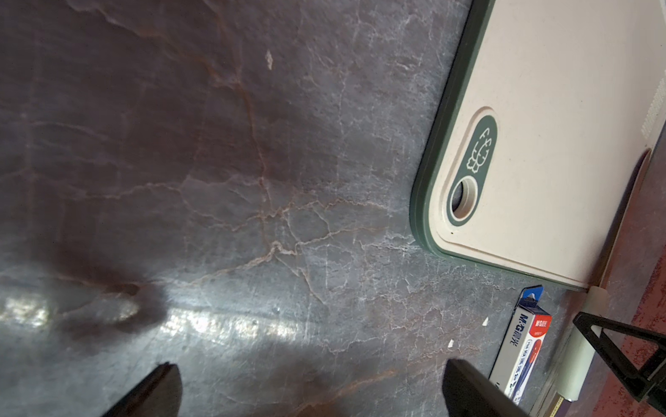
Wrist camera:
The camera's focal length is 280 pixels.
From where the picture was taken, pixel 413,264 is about 18.5 cm away.
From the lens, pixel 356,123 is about 13.8 cm away.
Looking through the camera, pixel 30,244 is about 8.0 cm away.
